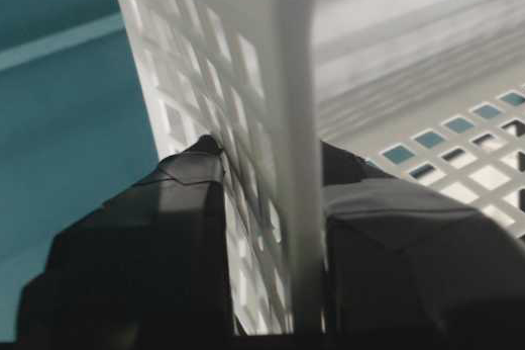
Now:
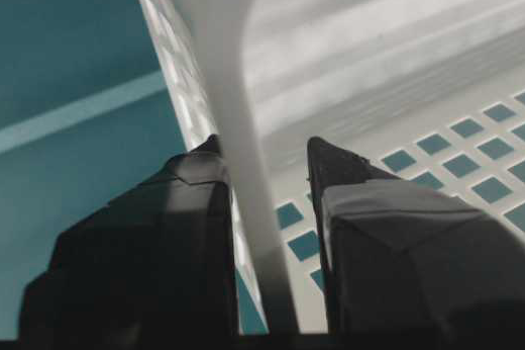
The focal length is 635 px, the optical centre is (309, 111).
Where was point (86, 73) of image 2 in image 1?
out of view
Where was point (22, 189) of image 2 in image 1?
out of view
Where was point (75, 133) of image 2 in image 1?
out of view
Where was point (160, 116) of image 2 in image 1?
[27, 88]
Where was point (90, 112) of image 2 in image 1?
out of view
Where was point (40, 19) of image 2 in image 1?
out of view
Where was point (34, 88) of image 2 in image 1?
out of view
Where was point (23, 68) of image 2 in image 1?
out of view
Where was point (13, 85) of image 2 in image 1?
out of view
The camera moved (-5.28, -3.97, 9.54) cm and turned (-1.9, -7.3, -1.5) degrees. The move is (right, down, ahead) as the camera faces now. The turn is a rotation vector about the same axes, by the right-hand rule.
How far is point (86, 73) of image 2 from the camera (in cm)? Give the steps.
In image 1: out of view, so can't triangulate
Estimated depth ≈ 35.7 cm
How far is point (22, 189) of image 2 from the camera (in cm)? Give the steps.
In image 1: out of view, so can't triangulate
Estimated depth ≈ 37.2 cm
